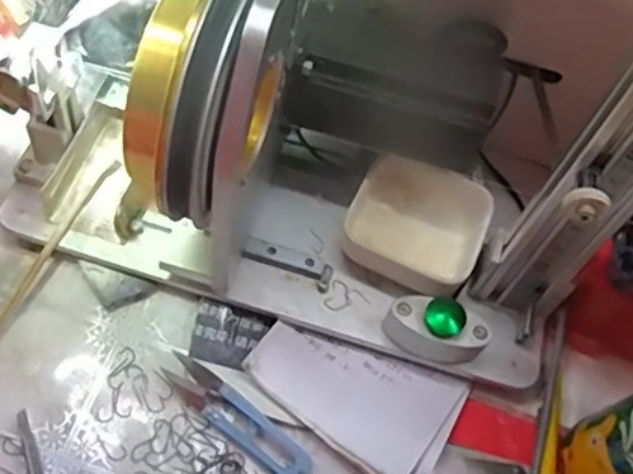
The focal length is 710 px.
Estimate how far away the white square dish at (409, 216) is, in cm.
44.9
